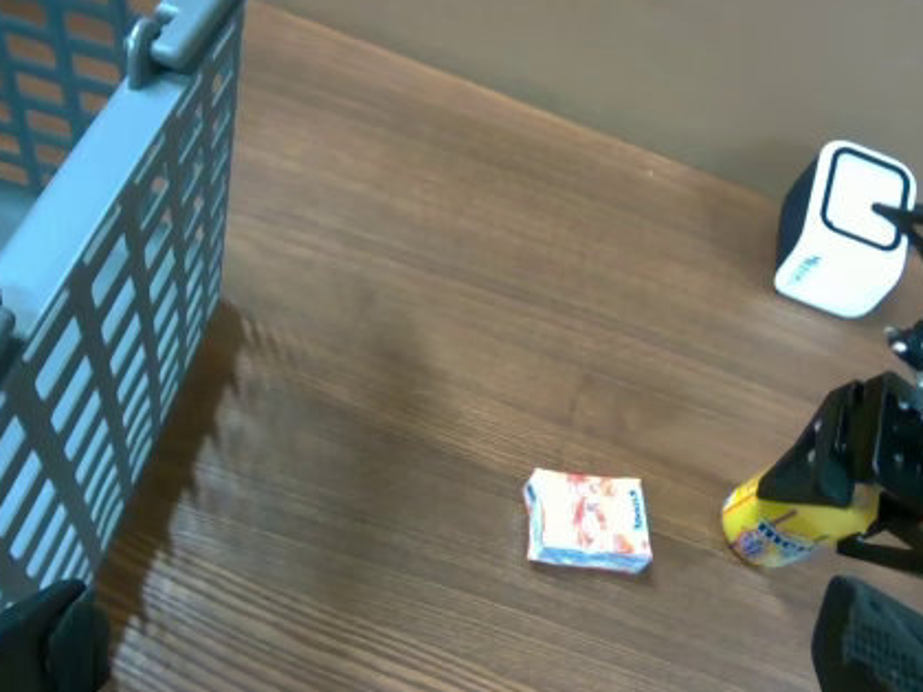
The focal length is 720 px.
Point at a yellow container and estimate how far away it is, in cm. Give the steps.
Pixel: (774, 530)
Endpoints: (721, 514), (861, 532)
Size in the image = sqrt((861 - 721)**2 + (532 - 514)**2) = 141 px
True size ~ 8.8 cm
Depth = focal length * true size / size in the image = 720 * 8.8 / 141 = 44.9 cm
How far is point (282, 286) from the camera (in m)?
0.504
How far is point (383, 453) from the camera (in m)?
0.452
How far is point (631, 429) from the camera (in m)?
0.504
